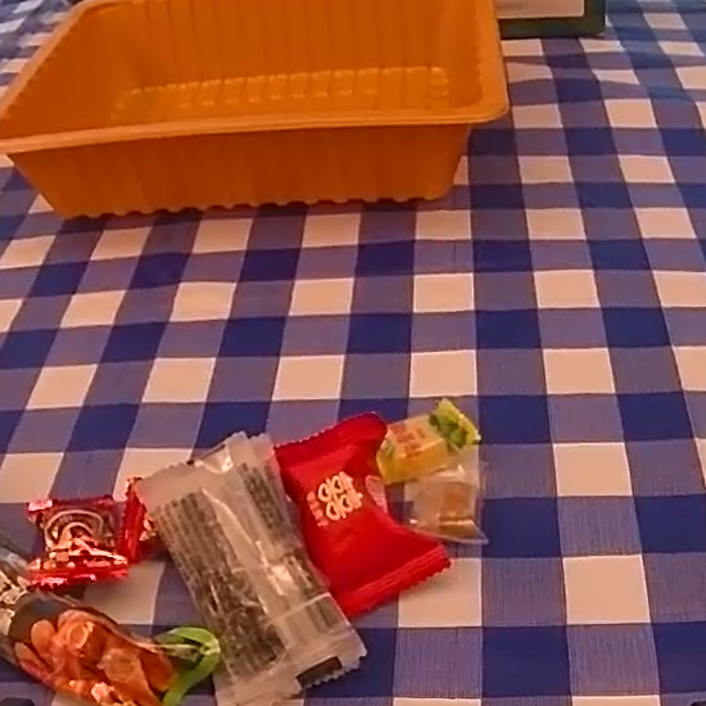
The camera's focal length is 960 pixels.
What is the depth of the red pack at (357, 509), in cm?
33.4
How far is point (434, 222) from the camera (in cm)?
47.2
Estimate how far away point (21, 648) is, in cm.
30.1
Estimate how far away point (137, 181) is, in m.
0.474
